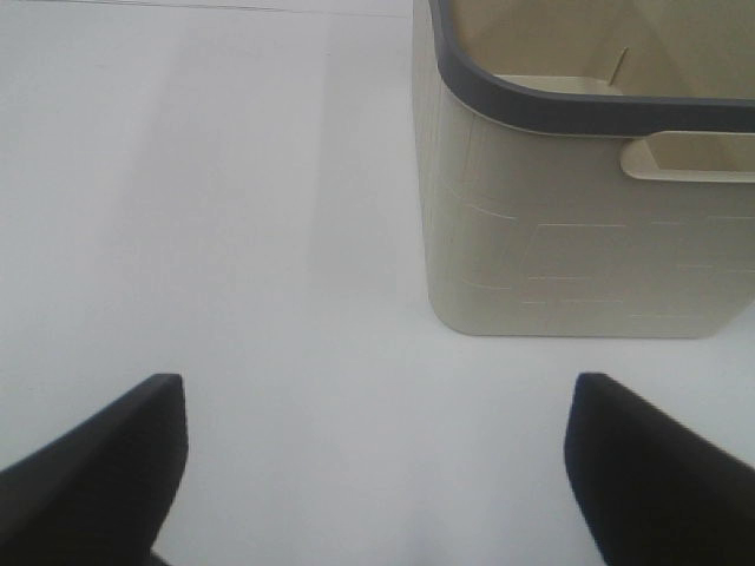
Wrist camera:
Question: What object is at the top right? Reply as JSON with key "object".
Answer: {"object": "beige bin"}

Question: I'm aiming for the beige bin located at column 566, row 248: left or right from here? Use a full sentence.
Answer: To bring the tool in line with the beige bin located at column 566, row 248, nudge it right.

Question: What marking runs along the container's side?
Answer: Thin horizontal lines

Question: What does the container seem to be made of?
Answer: It seems to be made of hard plastic.

